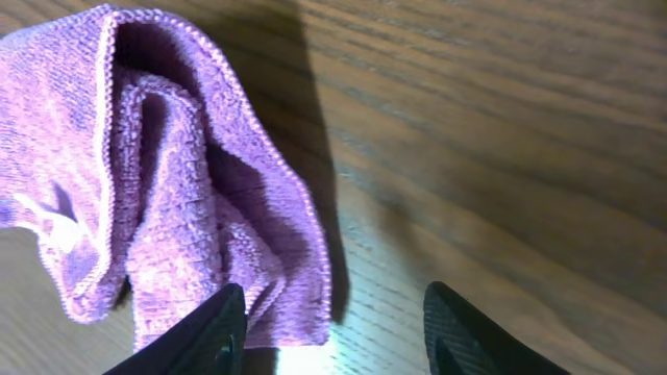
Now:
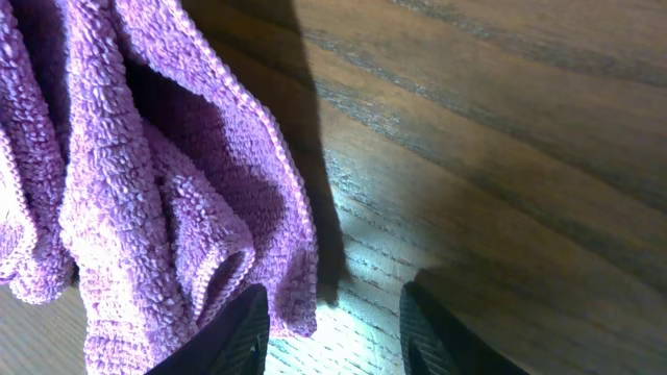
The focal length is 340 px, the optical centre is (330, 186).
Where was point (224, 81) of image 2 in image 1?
[277, 162]
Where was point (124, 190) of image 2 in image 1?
[199, 232]
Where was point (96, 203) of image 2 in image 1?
[177, 241]
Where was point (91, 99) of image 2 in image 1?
[184, 169]
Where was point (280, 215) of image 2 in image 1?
[304, 254]
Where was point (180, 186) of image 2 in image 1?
[235, 231]
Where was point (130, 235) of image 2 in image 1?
[200, 265]
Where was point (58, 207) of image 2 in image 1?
[129, 242]
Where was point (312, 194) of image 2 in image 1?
[329, 240]
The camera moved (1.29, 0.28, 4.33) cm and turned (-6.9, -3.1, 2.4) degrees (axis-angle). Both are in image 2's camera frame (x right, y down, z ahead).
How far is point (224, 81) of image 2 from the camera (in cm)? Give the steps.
In image 1: (277, 162)
Lens distortion: small
Without the rotation = (277, 162) rotated by (6.9, 3.1, -2.4) degrees = (293, 123)
Parallax in x = 293 - 224 = 69 px
Pixels from centre = 293 - 330 = -37 px
Depth = (focal length * move right - pixels from centre * move ahead) / parallax = (340 * 1.29 - (-37) * 4.33) / 69 = (438.6 - (-160.21)) / 69 = 598.81 / 69 = 8.7 cm
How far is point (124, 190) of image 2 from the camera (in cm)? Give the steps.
In image 1: (199, 232)
Lens distortion: small
Without the rotation = (199, 232) rotated by (6.9, 3.1, -2.4) degrees = (222, 195)
Parallax in x = 222 - 124 = 98 px
Pixels from centre = 222 - 330 = -108 px
Depth = (focal length * move right - pixels from centre * move ahead) / parallax = (340 * 1.29 - (-108) * 4.33) / 98 = (438.6 - (-467.64)) / 98 = 906.24 / 98 = 9.2 cm
